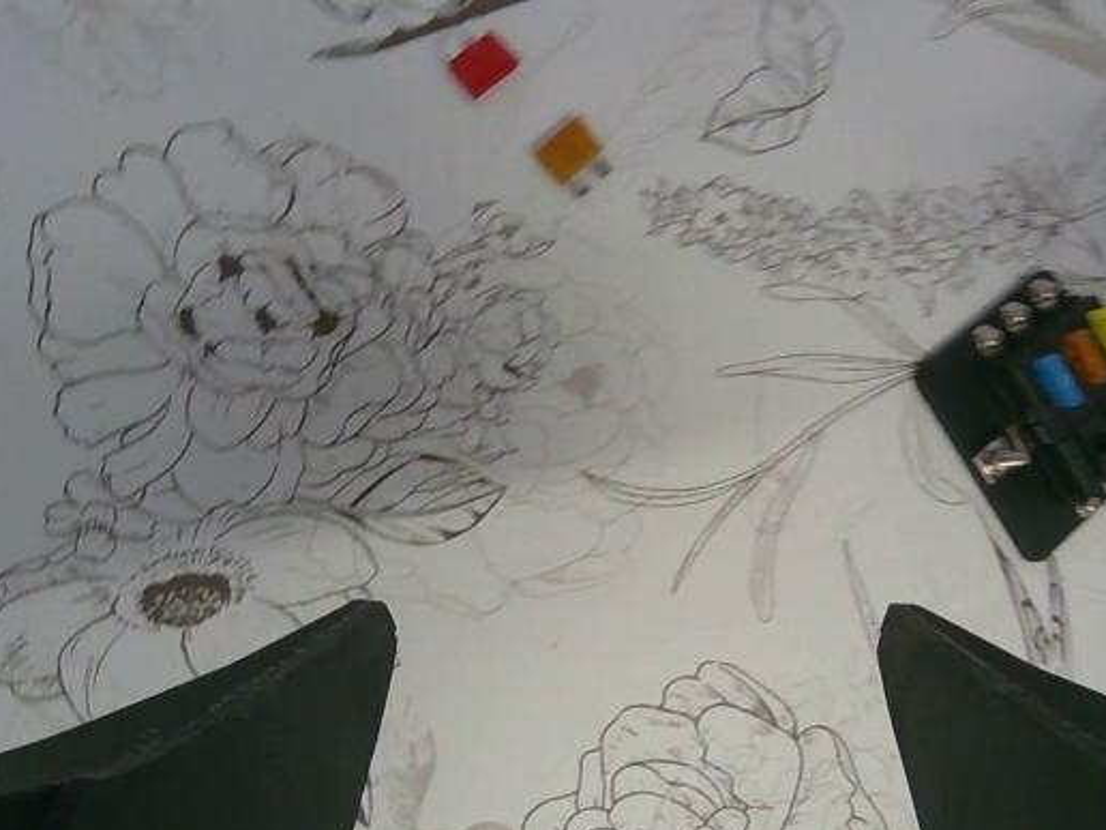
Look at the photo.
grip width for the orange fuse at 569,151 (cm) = 2
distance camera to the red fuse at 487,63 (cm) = 25
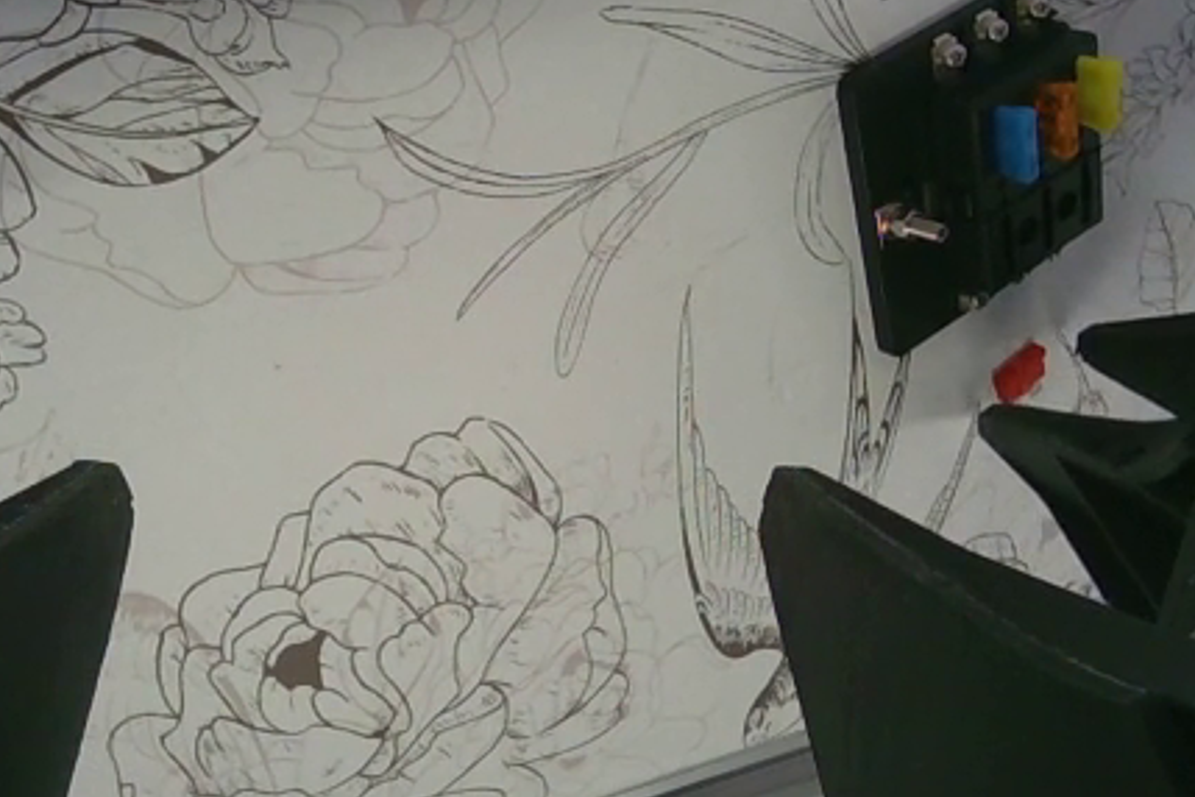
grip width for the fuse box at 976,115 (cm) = 7
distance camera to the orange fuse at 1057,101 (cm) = 27
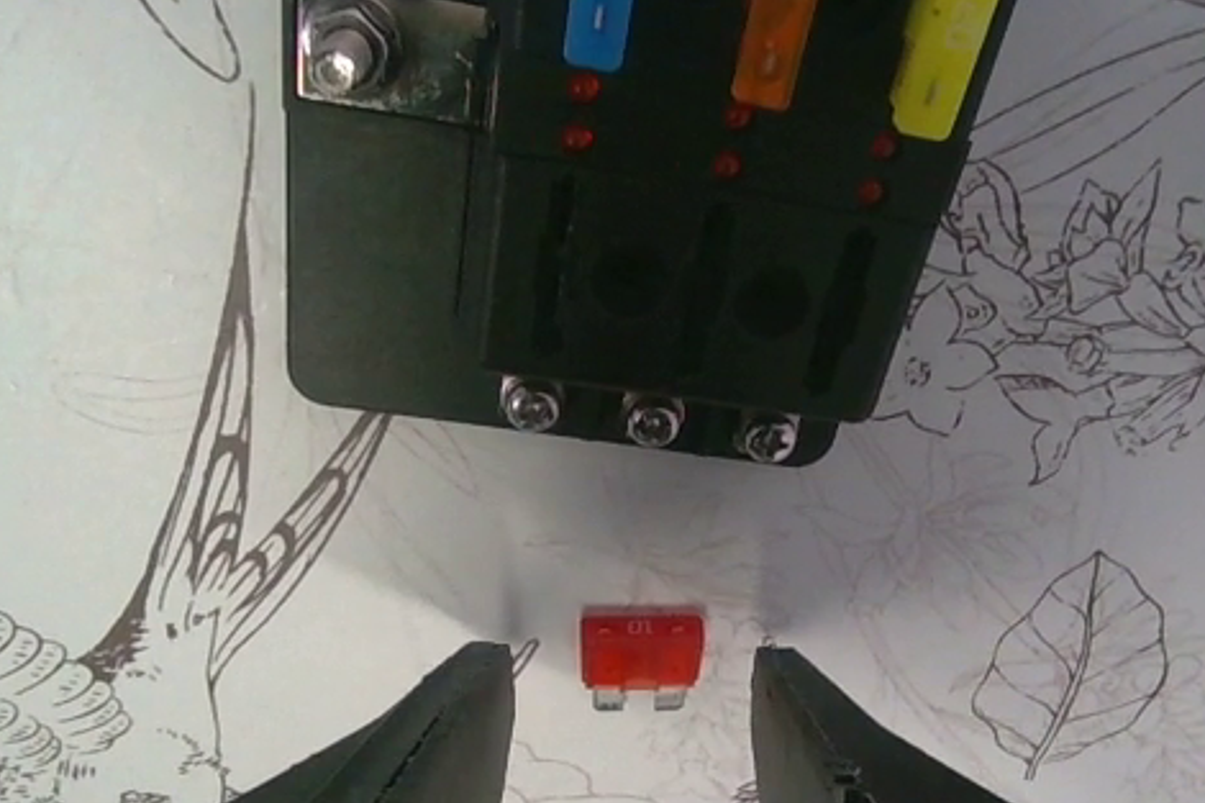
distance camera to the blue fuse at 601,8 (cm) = 8
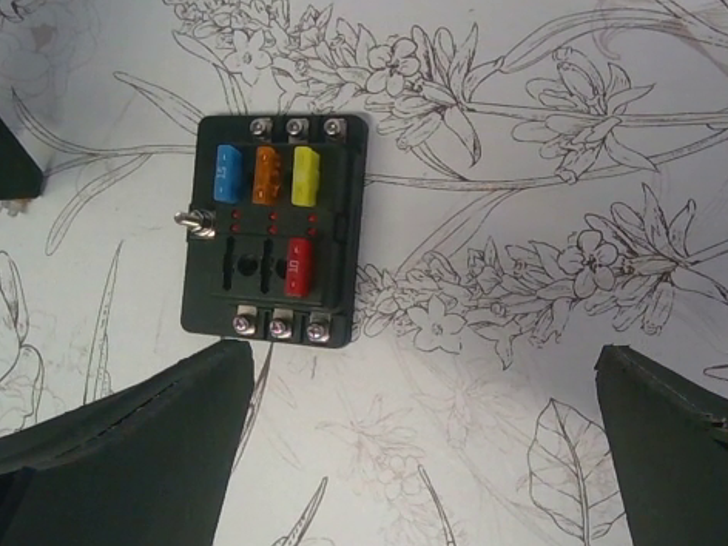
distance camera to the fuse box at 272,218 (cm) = 21
